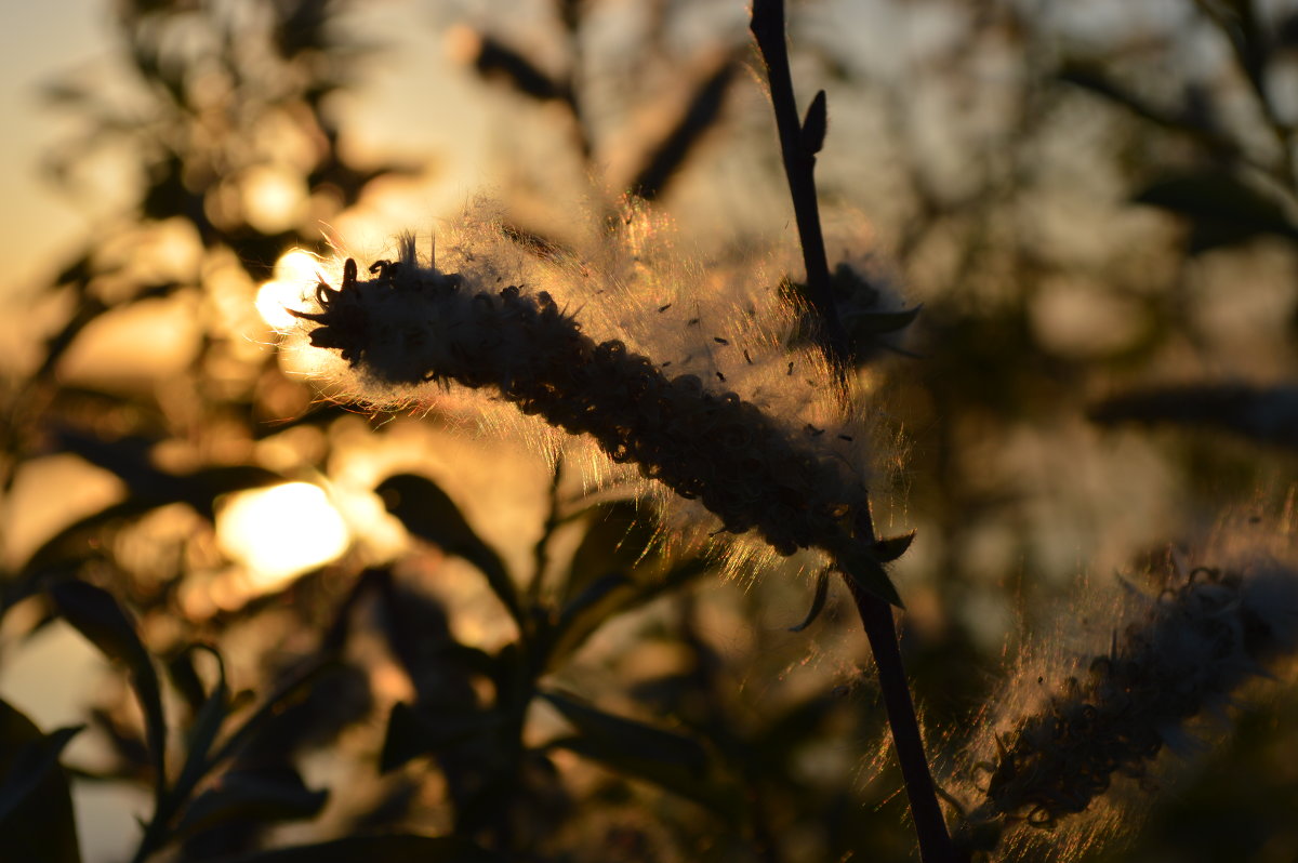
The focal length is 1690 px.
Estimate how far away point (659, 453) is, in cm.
15.2
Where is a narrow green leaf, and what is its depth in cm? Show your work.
Position in the image: (119, 649)
Edges: (78, 582), (163, 786)
Span in pixels = √((163 − 78)² + (786 − 582)²) = 221 px
Physical span ≈ 2.7 cm
Depth = focal length × physical span / span in pixels = 1690 × 2.7 / 221 = 20.6 cm
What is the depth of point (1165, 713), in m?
0.17
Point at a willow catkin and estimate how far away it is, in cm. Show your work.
Position in the image: (601, 397)
Edges: (320, 283), (891, 595)
Span in pixels = √((891 − 320)² + (595 − 283)²) = 651 px
Physical span ≈ 5.8 cm
Depth = focal length × physical span / span in pixels = 1690 × 5.8 / 651 = 15.1 cm
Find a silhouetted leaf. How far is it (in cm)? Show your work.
Position in the image: (161, 480)
Edges: (60, 441), (283, 480)
Span in pixels = √((283 − 60)² + (480 − 441)²) = 226 px
Physical span ≈ 3.3 cm
Depth = focal length × physical span / span in pixels = 1690 × 3.3 / 226 = 24.7 cm
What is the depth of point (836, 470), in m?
0.16
